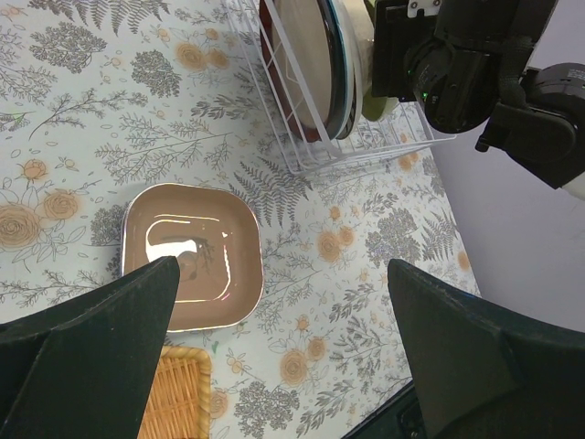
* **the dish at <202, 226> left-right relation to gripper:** left
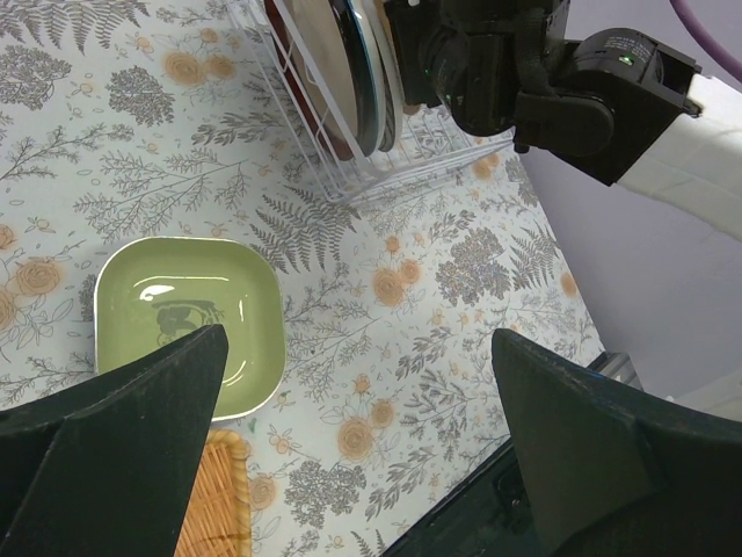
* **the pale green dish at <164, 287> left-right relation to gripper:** left
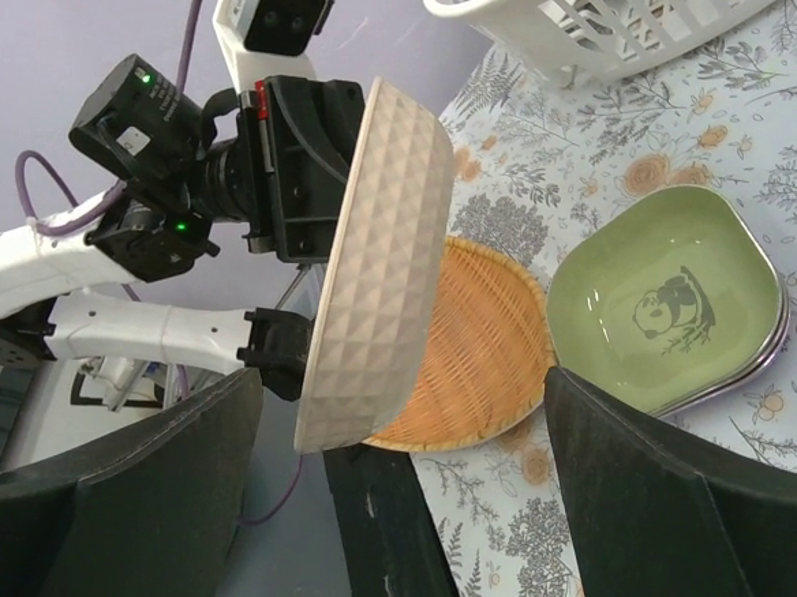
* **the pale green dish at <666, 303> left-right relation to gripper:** right
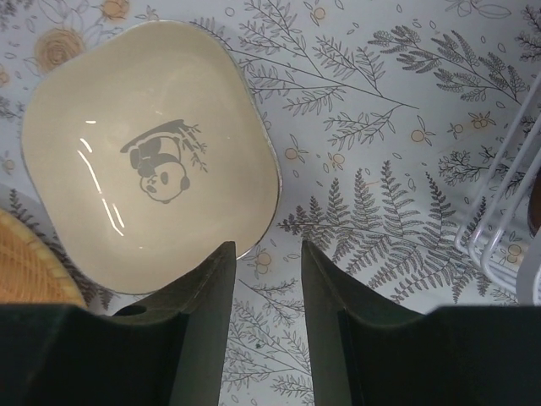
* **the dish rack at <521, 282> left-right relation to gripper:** right
